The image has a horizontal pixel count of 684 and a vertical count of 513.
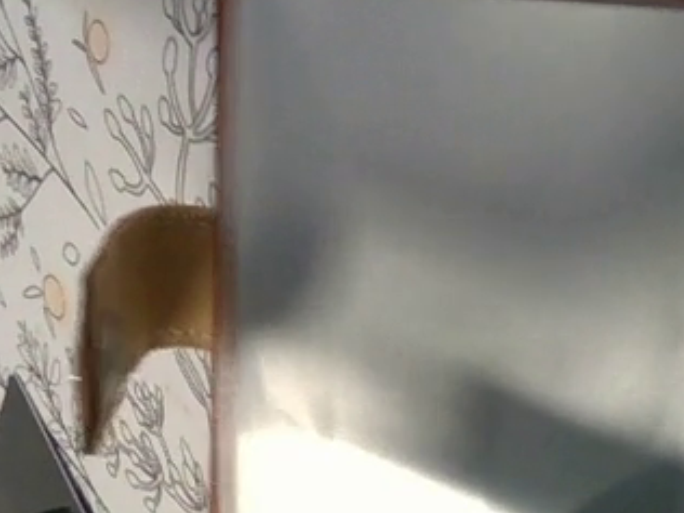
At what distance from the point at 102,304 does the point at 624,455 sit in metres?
0.071

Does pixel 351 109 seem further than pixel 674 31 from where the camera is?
Yes

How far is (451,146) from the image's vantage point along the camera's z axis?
0.092 metres

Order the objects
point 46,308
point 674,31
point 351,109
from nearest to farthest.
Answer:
point 674,31, point 351,109, point 46,308

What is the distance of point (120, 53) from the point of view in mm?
147

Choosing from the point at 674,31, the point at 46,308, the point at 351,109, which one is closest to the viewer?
the point at 674,31

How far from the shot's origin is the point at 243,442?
12.8 cm

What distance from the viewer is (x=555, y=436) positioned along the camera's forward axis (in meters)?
0.091

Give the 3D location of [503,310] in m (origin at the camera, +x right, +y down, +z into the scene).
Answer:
(0.016, 0.005, 0.092)

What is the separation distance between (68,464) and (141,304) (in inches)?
3.25

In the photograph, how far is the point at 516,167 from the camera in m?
0.088

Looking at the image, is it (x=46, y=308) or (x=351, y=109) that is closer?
(x=351, y=109)

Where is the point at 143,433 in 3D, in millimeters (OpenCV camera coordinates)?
(-36, 32, 164)

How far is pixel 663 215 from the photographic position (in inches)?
3.09

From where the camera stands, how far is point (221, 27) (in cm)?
11.8

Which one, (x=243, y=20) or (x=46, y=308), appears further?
(x=46, y=308)

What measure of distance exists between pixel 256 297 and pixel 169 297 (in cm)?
1.4

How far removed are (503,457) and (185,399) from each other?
7.0cm

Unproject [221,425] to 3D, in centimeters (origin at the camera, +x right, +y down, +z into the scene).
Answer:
(-1.7, 2.4, 13.3)

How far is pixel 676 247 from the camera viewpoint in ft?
0.257

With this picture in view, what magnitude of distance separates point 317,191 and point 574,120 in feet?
0.109

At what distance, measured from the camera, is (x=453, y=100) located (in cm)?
9.1
